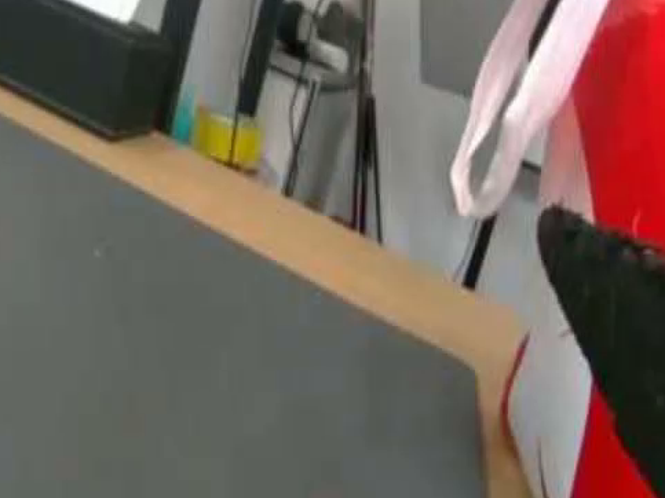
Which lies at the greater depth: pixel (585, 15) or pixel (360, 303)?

pixel (360, 303)

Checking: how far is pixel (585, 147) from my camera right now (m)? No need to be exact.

approx. 0.32 meters

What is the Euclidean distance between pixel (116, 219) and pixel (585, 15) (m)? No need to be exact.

approx. 0.34 meters

